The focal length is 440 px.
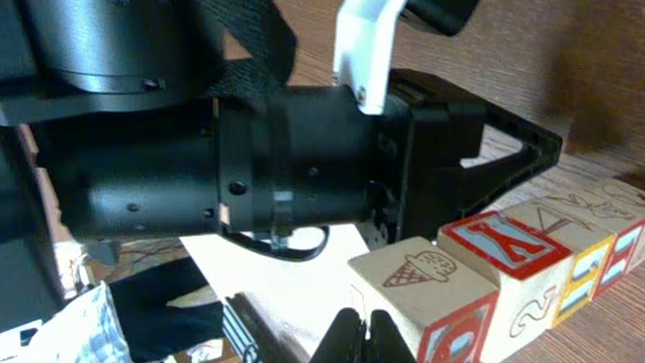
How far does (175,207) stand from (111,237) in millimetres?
24

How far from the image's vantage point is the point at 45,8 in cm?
10.2

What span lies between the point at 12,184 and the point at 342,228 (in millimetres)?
282

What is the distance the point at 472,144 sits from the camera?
14.4 cm

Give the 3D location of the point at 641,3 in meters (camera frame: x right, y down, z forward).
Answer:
(0.135, -0.075, 0.171)

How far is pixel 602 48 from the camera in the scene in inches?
7.36

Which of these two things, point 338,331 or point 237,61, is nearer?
point 338,331

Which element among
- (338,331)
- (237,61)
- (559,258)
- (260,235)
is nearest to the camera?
(338,331)

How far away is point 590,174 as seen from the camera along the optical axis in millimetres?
201

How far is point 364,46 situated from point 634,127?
0.427 ft

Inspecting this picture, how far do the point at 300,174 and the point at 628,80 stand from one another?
15.1 centimetres

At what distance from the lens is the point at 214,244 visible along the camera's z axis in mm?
658

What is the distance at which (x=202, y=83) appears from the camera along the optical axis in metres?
0.129

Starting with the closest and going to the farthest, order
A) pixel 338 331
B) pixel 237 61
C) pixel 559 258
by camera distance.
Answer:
pixel 338 331
pixel 559 258
pixel 237 61

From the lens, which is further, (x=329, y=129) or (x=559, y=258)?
(x=329, y=129)

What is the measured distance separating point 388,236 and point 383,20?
0.237 feet

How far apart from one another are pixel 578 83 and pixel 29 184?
0.221 meters

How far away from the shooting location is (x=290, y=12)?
15.61 inches

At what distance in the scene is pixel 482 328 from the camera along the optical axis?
0.111m

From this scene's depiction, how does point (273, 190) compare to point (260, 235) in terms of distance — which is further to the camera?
point (260, 235)

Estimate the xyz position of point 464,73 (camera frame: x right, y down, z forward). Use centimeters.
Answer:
(8.5, -6.4, 25.2)

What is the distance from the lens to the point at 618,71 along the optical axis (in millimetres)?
183

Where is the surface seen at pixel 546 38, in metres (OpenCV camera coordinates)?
(0.112, -0.071, 0.208)
